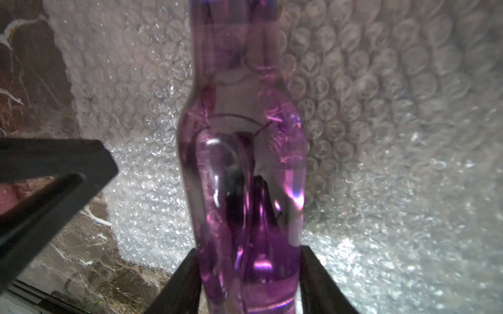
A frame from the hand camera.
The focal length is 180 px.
> Does the bubble wrap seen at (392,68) lie left or right of the jaws?
Right
> Still short of the bubble wrap after the jaws advance 1 centimeter straight ahead? (yes/no)
Yes
> Does pointing the jaws straight at the bubble wrap require an upward or a downward shift in the gripper camera image?
Up
